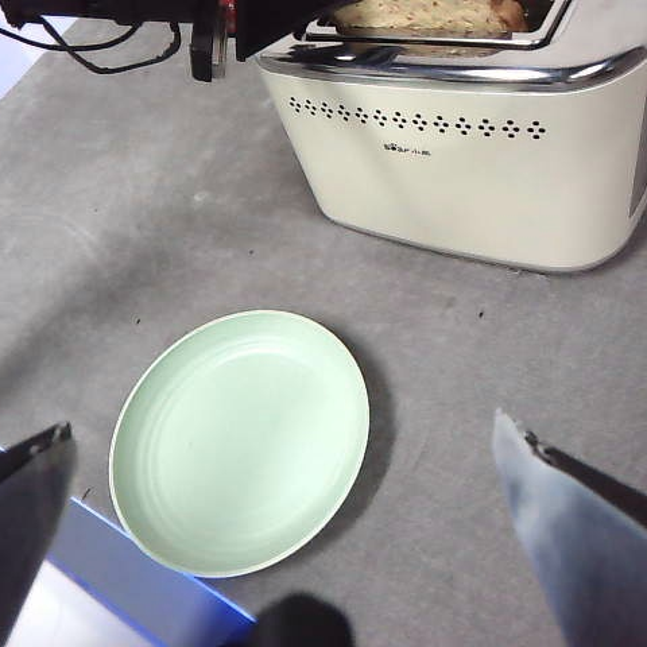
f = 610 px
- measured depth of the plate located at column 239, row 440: 18 in
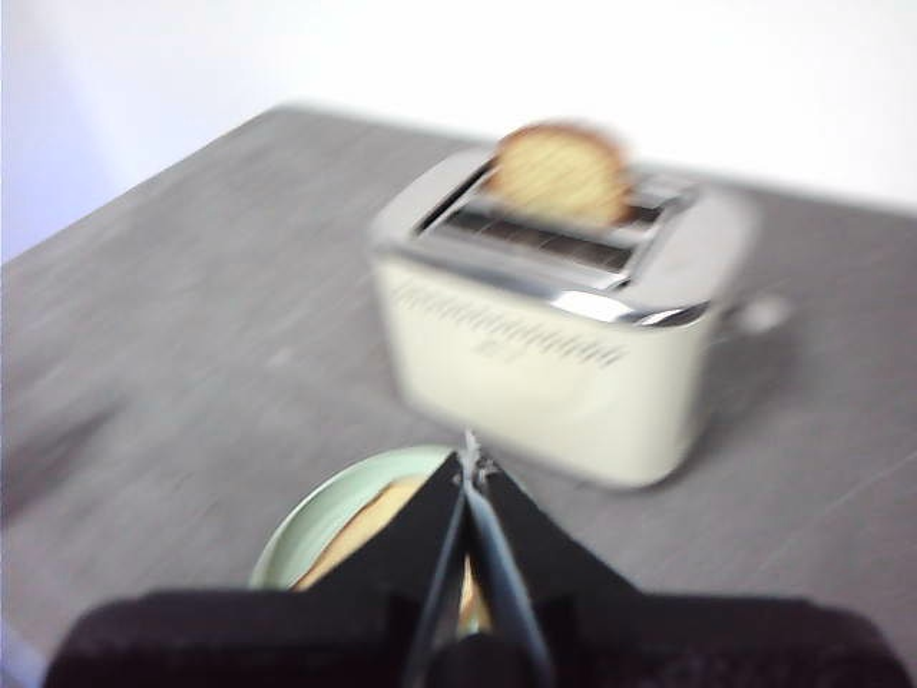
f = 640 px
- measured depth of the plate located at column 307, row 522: 19 in
